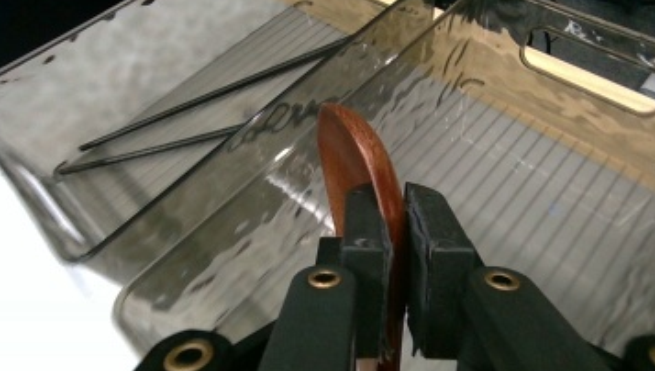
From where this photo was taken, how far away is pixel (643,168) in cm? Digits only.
22.8

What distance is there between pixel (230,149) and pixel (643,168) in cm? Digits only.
23.9

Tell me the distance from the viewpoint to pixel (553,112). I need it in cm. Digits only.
25.2

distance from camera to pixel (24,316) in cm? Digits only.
24.6

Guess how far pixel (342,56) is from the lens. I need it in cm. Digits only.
21.7

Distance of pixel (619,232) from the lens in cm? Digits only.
21.3

